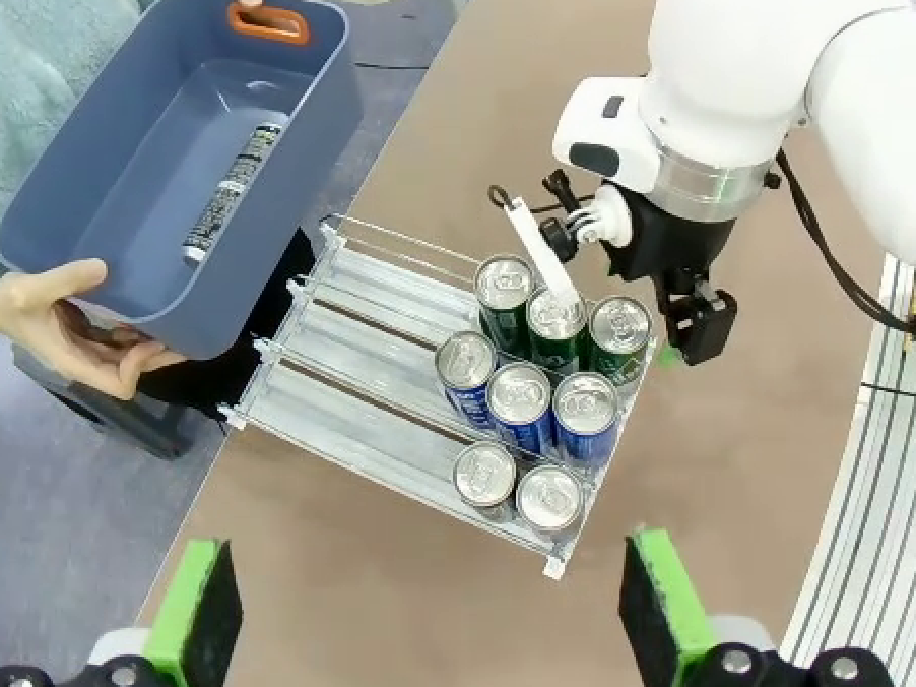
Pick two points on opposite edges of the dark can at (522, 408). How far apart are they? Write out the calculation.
Physical size ≈ 4.6 cm
Edges: (490, 411), (549, 407)
Size in pixels = √((549 - 490)² + (411 - 407)²) = 59 px
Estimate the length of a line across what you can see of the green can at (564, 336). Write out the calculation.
Physical size ≈ 4.5 cm
Edges: (531, 336), (585, 336)
Size in pixels = 585 - 531 = 54 px
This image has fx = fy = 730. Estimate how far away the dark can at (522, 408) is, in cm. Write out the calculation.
Depth = focal length · physical size / size in pixels = 730 · 4.6 / 59 = 56.9 cm
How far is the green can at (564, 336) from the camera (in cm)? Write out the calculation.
Depth = focal length · physical size / size in pixels = 730 · 4.5 / 54 = 60.8 cm
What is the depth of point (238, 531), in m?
0.713
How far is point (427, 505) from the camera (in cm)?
68.7
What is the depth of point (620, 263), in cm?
46.4
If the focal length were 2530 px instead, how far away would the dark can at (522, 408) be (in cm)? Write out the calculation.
Depth = focal length · physical size / size in pixels = 2530 · 4.6 / 59 = 197.3 cm
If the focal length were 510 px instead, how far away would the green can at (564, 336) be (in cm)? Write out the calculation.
Depth = focal length · physical size / size in pixels = 510 · 4.5 / 54 = 42.5 cm
